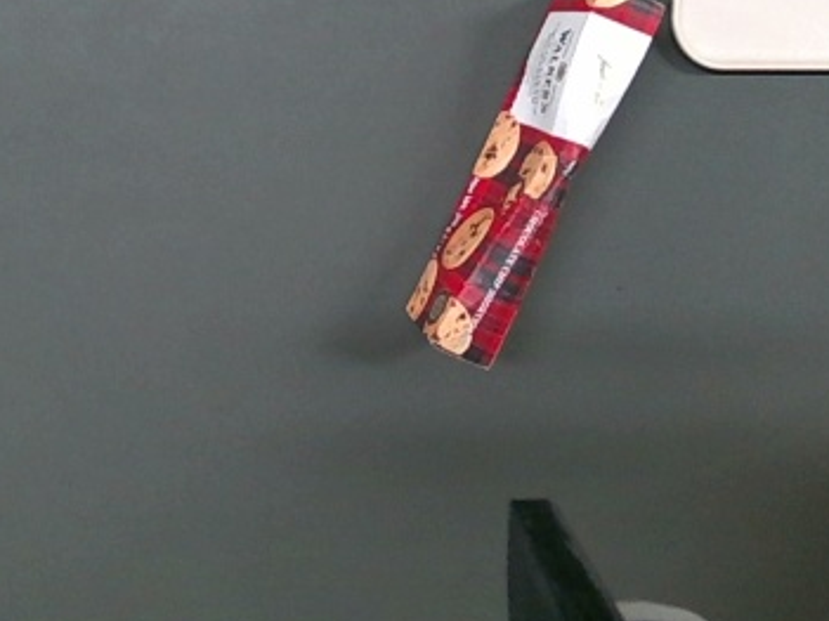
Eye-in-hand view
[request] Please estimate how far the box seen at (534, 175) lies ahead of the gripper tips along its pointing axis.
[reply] That'd be 384 millimetres.
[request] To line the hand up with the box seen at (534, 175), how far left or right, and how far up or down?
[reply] Just 152 millimetres to the right and 11 millimetres up.
